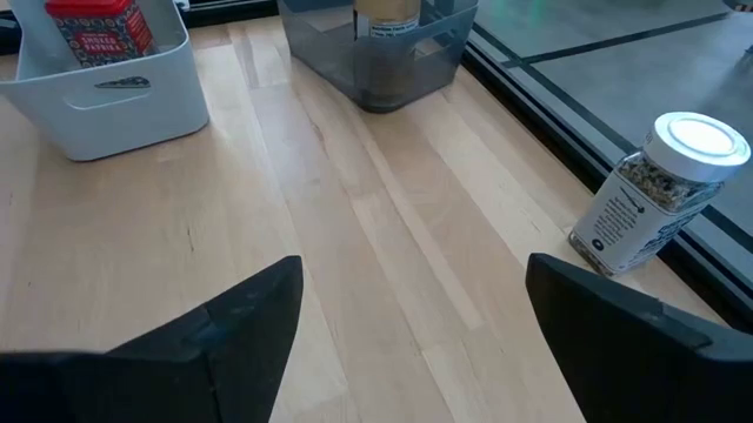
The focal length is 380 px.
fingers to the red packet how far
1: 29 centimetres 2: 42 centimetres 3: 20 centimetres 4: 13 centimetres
2
